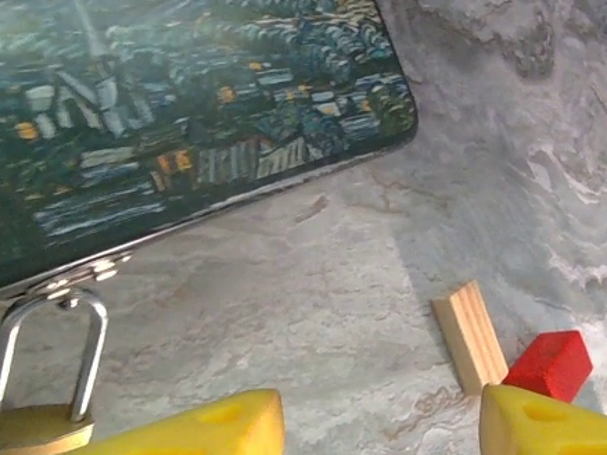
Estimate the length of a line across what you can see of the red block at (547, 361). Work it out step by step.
True span ≈ 4.0 cm
Edge pixels: (527, 348), (582, 385)
Span in pixels = √((582 - 527)² + (385 - 348)²) = 66 px
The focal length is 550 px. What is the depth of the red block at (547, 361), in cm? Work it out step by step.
Depth = focal length × true span / span in pixels = 550 × 4.0 / 66 = 33.3 cm
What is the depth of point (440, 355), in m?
0.302
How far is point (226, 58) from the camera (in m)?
0.141
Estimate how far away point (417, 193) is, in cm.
32.1
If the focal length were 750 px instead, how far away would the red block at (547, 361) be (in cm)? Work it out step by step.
Depth = focal length × true span / span in pixels = 750 × 4.0 / 66 = 45.5 cm
